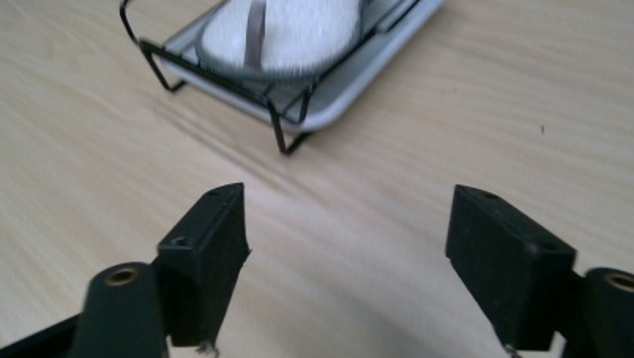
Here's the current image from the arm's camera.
viewer distance to the surface at (477, 13) (centimetres):
26.7
rack (x, y):
(284, 123)
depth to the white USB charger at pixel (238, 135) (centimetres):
Not in frame
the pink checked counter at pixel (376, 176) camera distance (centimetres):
Not in the image
